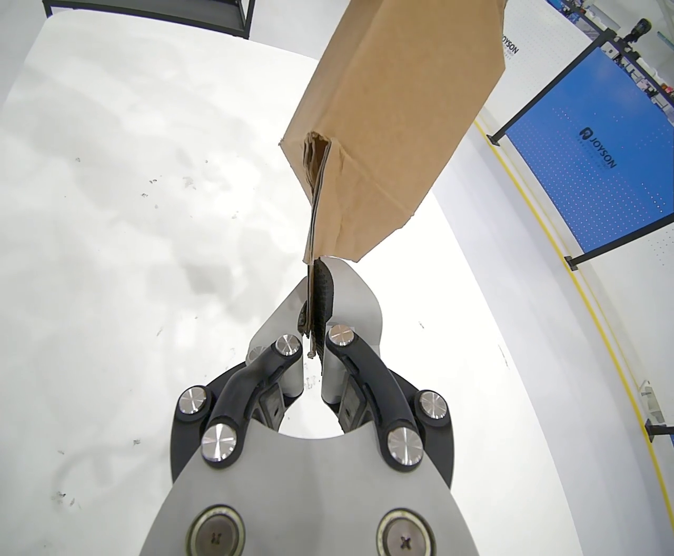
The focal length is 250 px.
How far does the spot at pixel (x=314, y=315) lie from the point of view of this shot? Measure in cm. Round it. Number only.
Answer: 11
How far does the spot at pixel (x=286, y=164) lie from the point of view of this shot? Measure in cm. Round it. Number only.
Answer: 35
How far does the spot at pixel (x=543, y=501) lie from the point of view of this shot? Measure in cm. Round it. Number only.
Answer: 28
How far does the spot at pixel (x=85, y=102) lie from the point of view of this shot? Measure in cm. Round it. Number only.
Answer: 28
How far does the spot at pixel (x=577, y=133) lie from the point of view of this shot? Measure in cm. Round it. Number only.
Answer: 181
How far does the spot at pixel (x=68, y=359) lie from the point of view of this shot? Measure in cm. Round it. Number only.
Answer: 19
